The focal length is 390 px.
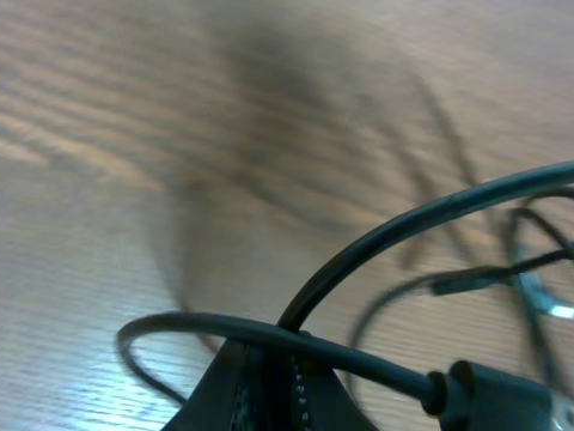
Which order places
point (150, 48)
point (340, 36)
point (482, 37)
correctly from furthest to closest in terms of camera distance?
1. point (482, 37)
2. point (340, 36)
3. point (150, 48)

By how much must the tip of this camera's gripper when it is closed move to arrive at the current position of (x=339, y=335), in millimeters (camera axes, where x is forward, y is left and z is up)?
(117, -33, -31)

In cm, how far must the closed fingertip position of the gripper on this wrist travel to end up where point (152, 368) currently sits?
12.0

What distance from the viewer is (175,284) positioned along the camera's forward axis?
0.646ft

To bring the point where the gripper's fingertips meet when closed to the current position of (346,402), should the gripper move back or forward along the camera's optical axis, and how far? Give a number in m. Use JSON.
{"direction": "back", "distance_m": 0.031}

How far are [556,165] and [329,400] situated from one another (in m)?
0.249

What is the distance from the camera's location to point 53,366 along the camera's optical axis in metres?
0.180

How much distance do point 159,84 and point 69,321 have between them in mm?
131

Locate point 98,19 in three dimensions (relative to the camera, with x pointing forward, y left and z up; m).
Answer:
(0.206, 0.103, 0.106)

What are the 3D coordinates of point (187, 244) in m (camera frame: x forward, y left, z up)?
(0.201, 0.052, -0.015)

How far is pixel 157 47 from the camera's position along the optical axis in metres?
0.211

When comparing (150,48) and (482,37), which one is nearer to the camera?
(150,48)

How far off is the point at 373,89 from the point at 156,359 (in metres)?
0.194

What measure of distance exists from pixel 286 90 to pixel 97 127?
0.105 meters

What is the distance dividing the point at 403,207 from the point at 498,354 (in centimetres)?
10.2

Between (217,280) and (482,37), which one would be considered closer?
(217,280)

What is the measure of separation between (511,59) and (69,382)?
1.058ft

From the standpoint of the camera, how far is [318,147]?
22.3cm

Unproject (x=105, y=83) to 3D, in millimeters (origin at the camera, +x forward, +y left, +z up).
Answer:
(202, 97, 70)

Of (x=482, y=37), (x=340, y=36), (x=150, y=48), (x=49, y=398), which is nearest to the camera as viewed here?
(x=49, y=398)

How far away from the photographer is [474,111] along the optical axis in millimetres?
249

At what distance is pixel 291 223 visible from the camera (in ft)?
0.703

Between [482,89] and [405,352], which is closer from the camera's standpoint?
[405,352]

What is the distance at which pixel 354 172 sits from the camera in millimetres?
226

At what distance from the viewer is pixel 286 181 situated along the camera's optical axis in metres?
0.217

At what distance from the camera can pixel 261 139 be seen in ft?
0.711

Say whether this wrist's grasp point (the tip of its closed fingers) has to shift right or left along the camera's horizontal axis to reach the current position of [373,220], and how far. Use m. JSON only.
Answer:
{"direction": "right", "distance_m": 0.054}
